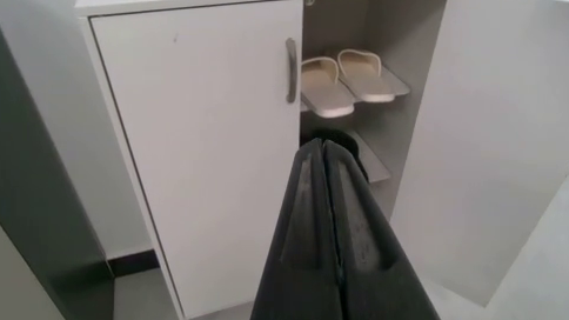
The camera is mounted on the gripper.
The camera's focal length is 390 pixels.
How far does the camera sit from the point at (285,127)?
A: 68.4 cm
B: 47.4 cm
A
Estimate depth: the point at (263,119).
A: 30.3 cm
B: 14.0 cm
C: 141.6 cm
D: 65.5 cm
D
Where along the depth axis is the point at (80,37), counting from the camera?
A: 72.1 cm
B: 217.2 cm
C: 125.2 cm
A
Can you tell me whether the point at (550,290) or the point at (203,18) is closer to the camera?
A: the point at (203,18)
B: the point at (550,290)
A
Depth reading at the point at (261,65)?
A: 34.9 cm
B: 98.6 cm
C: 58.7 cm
C
